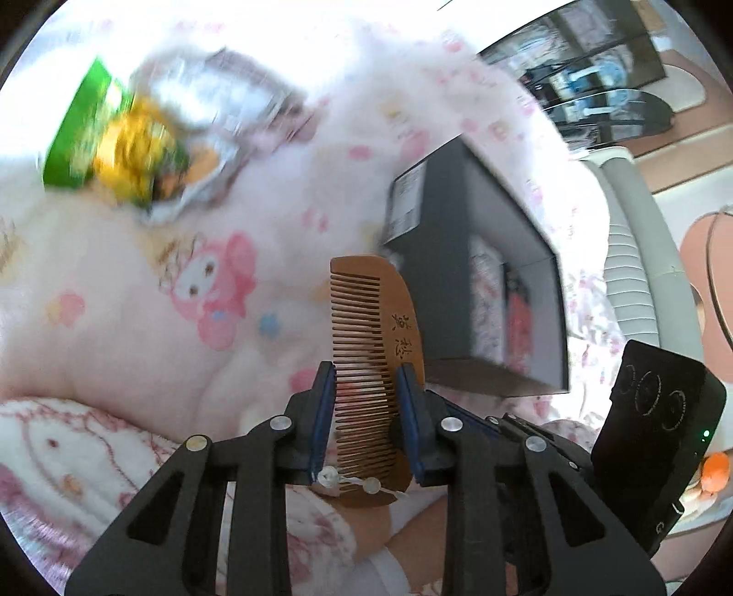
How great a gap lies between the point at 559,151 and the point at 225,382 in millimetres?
1088

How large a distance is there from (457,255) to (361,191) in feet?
0.446

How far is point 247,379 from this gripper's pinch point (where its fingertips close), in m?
0.100

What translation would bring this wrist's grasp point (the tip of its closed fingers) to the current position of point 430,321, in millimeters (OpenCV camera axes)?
(48, -18, 73)

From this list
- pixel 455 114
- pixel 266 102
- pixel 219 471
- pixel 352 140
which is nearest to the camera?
pixel 219 471

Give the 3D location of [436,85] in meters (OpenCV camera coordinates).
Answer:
(0.172, -0.510, 0.525)

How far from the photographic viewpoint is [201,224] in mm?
185

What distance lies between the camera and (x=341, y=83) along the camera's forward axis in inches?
11.76

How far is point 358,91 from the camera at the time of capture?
1.031 ft

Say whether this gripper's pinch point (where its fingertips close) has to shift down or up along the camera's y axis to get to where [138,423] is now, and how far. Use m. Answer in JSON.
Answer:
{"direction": "down", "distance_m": 0.046}

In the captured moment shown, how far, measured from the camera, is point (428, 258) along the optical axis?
0.752 ft

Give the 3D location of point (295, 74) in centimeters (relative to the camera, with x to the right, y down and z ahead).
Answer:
(-8.7, -27.8, 26.3)

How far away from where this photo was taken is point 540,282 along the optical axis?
411 millimetres

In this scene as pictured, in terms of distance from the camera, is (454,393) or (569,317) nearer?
(454,393)

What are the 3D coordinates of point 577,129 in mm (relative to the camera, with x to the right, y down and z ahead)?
(1573, -1244, 1364)

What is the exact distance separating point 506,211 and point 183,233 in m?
0.359

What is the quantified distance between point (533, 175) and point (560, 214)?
0.481 feet

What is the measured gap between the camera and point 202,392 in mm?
159

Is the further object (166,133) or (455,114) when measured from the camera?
(455,114)

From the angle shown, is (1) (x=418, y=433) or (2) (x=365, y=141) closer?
(1) (x=418, y=433)

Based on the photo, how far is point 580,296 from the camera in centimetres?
61.2

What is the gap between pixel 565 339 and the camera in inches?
13.51

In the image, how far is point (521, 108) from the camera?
2.101 feet

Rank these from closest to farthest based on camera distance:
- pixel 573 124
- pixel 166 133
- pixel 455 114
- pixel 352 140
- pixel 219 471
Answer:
pixel 219 471 → pixel 166 133 → pixel 352 140 → pixel 455 114 → pixel 573 124

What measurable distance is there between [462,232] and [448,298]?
5.5 centimetres

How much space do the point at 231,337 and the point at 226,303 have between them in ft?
0.081

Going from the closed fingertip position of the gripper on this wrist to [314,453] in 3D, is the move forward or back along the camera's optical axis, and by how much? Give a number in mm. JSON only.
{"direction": "back", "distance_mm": 58}
